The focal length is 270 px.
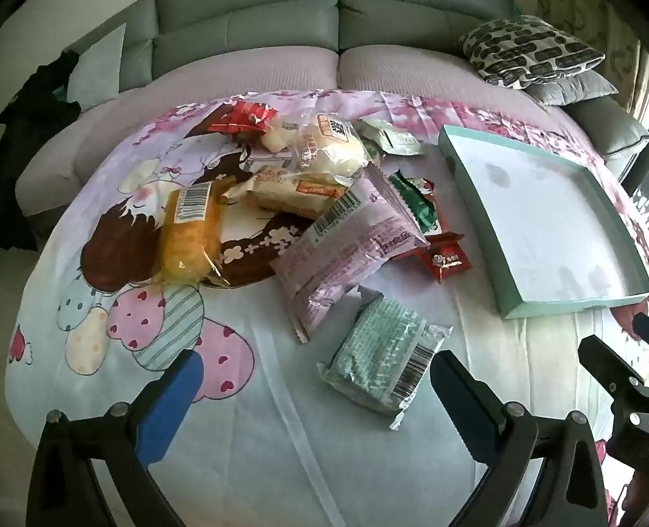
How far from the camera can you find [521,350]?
15.5cm

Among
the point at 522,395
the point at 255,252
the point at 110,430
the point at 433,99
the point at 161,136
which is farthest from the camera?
the point at 433,99

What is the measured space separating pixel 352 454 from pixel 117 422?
0.418 feet

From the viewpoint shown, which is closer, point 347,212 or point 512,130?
point 347,212

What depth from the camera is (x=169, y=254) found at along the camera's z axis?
0.555 ft

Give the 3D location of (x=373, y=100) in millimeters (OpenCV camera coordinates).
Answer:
(80, -262, 369)

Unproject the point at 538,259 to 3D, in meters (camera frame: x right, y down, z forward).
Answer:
(0.206, -0.007, 0.198)

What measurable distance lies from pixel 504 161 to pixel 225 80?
1.989 ft

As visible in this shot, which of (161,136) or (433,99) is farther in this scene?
(433,99)

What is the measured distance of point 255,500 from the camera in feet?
0.358

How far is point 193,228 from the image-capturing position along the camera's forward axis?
17.5cm

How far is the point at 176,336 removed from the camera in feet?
0.556

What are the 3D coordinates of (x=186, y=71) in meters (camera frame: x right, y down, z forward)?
(-0.446, -0.646, 0.633)

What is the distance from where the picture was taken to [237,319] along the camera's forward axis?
179 mm

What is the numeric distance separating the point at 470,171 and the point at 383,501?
1.052ft

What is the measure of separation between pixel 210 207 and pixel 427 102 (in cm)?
39.9

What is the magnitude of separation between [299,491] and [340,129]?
0.261 meters

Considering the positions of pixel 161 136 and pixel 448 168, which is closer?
pixel 448 168

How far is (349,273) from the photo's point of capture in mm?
152

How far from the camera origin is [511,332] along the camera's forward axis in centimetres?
16.4

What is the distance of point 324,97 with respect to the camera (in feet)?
1.214

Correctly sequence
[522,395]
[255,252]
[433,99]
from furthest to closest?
[433,99]
[255,252]
[522,395]

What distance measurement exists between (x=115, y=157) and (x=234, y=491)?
18.70 inches
